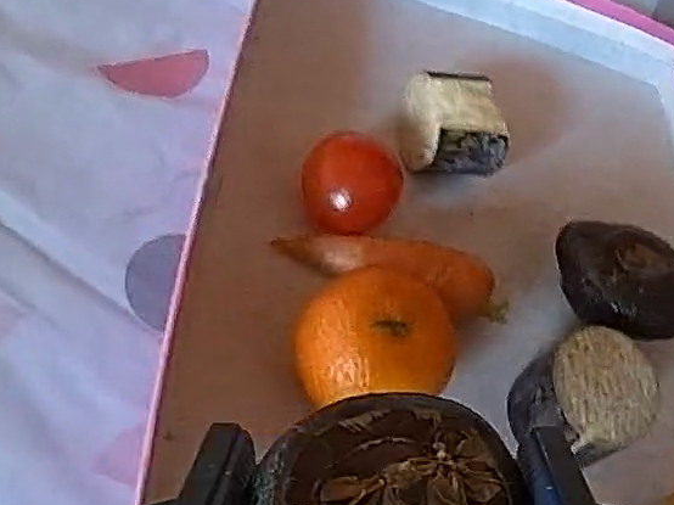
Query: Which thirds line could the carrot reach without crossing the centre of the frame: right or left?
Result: right
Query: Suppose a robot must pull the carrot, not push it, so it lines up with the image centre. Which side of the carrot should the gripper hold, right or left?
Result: left
